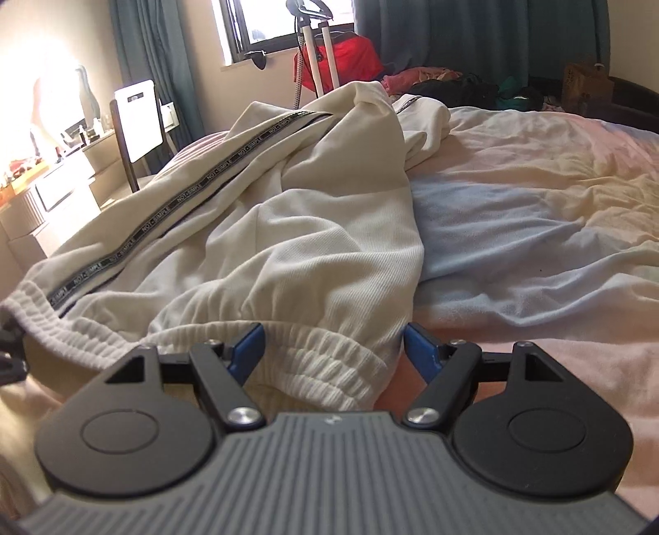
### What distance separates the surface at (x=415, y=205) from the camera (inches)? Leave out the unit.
13.0

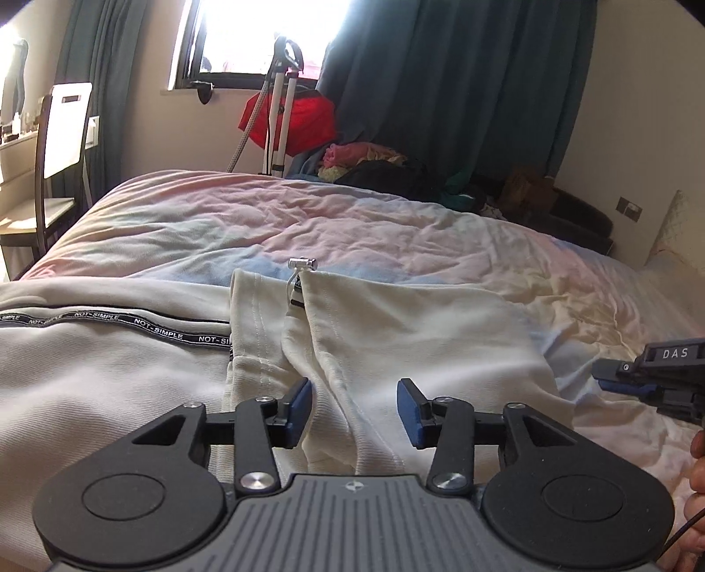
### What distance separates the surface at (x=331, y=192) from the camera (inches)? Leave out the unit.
26.3

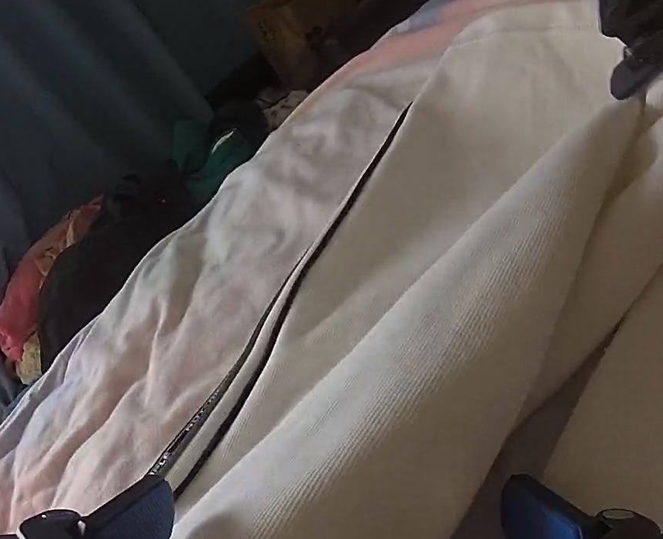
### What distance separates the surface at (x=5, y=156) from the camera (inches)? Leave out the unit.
50.7

